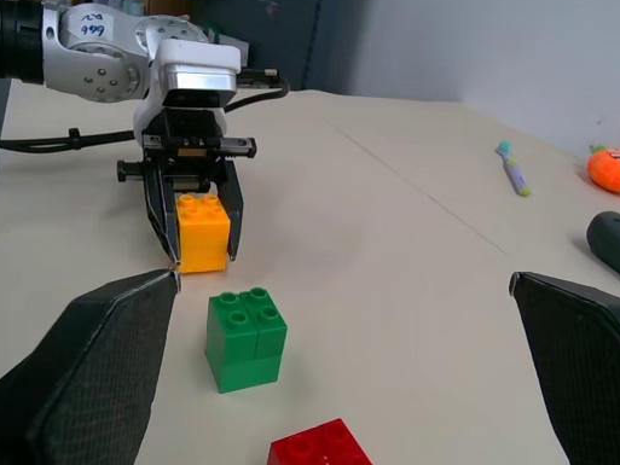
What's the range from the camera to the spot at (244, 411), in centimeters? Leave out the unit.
22.8
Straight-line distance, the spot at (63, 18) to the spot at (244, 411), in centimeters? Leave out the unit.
28.6
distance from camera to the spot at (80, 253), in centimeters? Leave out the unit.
31.8
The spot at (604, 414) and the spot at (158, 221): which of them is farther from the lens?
spot at (158, 221)
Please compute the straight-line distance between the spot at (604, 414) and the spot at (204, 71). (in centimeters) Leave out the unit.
26.6
